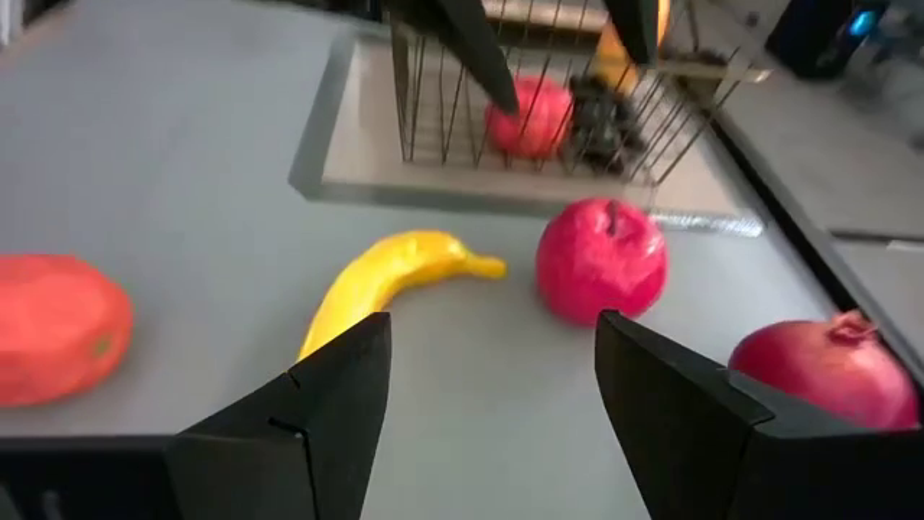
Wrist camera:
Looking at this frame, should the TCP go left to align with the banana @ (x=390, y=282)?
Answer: Yep.
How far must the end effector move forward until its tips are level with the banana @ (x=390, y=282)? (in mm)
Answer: Approximately 159 millimeters.
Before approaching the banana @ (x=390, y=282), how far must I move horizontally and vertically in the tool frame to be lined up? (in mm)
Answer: Left: 52 millimeters, down: 57 millimeters.
